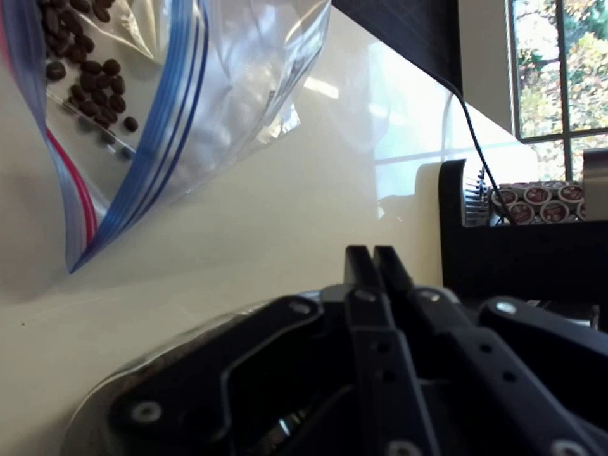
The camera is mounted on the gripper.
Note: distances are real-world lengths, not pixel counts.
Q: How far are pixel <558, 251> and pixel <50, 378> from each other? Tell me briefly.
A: Estimated: 697 millimeters.
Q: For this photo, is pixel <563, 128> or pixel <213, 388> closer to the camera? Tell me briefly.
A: Pixel <213, 388> is in front.
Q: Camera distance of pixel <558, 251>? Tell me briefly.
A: Depth: 707 millimeters.
